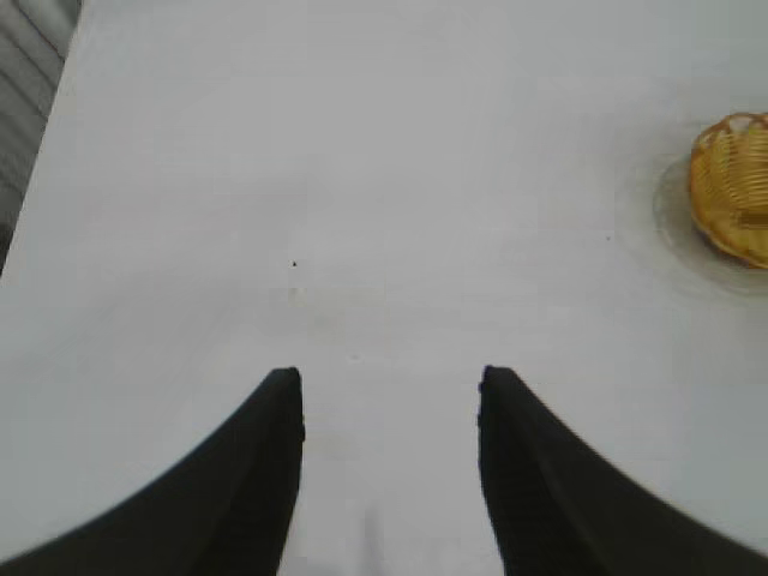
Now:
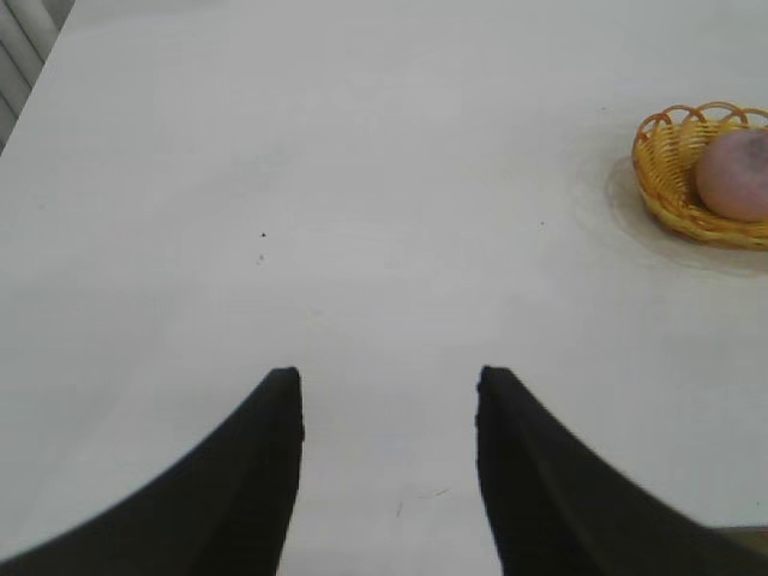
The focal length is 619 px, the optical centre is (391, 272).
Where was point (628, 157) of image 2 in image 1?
[681, 166]
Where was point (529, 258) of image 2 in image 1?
[568, 285]
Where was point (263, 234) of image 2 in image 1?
[293, 263]
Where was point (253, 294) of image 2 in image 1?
[285, 327]
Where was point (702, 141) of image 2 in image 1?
[764, 149]
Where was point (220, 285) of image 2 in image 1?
[252, 316]
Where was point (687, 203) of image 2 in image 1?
[742, 220]
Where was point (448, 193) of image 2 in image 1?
[484, 209]
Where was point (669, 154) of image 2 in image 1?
[726, 165]
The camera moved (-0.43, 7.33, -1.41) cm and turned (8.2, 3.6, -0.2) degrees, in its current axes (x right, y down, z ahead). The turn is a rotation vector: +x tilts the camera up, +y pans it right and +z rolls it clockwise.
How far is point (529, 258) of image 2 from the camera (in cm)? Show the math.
Match in image 1: (568, 285)
Lens distortion: small
Corrected for the turn = (568, 285) rotated by (-8.2, -3.6, 0.2) degrees = (528, 374)
Parallax in y = 374 − 258 = 116 px
Pixels from centre = 374 − 272 = 102 px
Depth = (focal length × move down − pixels from centre × move ahead) ÷ parallax = (619 × 7.33 − 102 × (-1.41)) ÷ 116 = (4537.27 − (-143.82)) ÷ 116 = 4681.09 ÷ 116 = 40.4 cm
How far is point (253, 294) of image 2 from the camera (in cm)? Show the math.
Match in image 1: (285, 327)
Lens distortion: small
Corrected for the turn = (285, 327) rotated by (-8.2, -3.6, 0.2) degrees = (241, 419)
Parallax in y = 419 − 294 = 125 px
Pixels from centre = 419 − 272 = 147 px
Depth = (focal length × move down − pixels from centre × move ahead) ÷ parallax = (619 × 7.33 − 147 × (-1.41)) ÷ 125 = (4537.27 − (-207.27)) ÷ 125 = 4744.54 ÷ 125 = 38.0 cm
